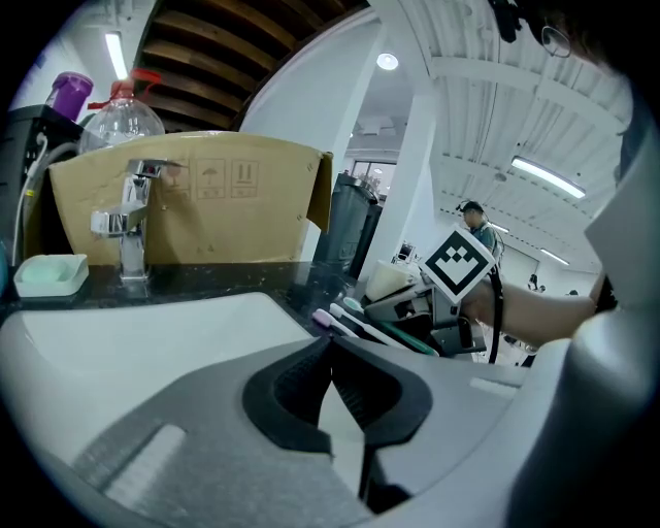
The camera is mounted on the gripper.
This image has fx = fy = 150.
nearer of the spot at 317,192 and the spot at 237,203 ... the spot at 237,203
closer to viewer the spot at 378,177 vs the spot at 398,235 ... the spot at 398,235
est. distance the spot at 398,235 to the spot at 388,251 ... 6 inches
the spot at 329,275 depth (from camera) ... 17 inches
